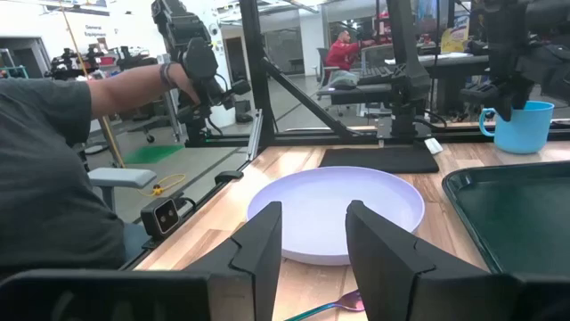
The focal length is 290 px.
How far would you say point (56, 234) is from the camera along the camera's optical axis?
0.468 metres

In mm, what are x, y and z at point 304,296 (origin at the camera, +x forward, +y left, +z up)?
(308, -18, -142)

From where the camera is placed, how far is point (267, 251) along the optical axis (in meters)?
0.072

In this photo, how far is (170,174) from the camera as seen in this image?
8.858 ft

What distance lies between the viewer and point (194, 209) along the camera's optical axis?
0.513m

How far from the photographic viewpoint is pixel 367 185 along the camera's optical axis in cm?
49.6

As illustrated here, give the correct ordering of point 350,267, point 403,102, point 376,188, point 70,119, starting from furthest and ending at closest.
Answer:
point 403,102 > point 70,119 > point 376,188 > point 350,267

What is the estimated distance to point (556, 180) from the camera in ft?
1.478

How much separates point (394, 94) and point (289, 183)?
1.133ft

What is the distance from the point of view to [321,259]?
0.324 metres

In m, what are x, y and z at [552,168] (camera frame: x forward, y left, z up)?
(0.457, -0.422, -0.011)

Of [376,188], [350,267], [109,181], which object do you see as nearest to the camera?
[350,267]

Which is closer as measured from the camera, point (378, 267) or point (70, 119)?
point (378, 267)

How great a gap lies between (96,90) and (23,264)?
1.102 ft

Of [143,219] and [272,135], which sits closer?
[143,219]

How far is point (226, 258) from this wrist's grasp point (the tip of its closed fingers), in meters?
0.051

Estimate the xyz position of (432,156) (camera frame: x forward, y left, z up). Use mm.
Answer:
(596, -299, 12)

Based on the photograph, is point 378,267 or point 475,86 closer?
point 378,267

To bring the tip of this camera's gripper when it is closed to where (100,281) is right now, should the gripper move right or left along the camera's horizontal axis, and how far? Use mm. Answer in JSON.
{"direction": "left", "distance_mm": 34}

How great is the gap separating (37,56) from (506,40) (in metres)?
4.439

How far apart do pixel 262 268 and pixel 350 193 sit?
1.488ft

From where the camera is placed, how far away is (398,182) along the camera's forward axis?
0.449 metres

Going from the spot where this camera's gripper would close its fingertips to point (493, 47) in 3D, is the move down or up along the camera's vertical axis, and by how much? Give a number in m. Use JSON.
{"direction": "up", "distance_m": 0.213}

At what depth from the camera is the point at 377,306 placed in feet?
0.257

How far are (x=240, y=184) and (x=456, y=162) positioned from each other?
43.7cm

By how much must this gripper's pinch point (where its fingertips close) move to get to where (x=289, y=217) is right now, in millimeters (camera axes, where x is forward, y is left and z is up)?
(351, 7, -68)

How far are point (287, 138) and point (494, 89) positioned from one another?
477 mm
